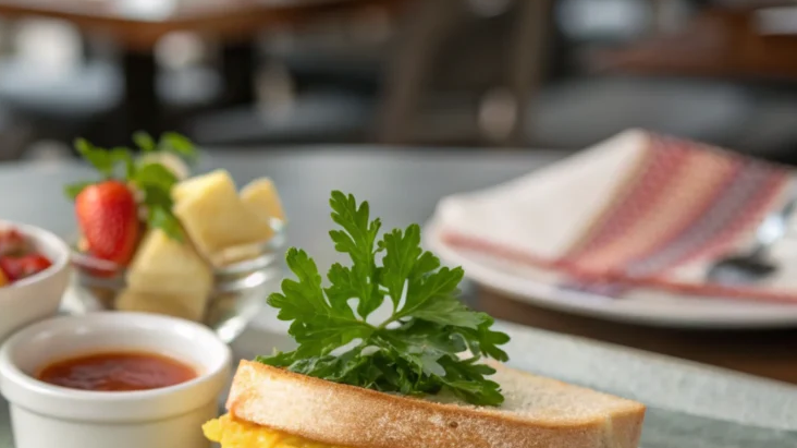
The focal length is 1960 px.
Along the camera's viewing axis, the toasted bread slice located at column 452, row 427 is 57 centimeters out.
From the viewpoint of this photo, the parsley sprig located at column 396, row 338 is 61 centimeters away.
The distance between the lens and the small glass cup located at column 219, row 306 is 75 centimeters.
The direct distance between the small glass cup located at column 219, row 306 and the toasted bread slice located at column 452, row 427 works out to 20 centimeters.
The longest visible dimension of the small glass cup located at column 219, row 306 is 8 centimeters.
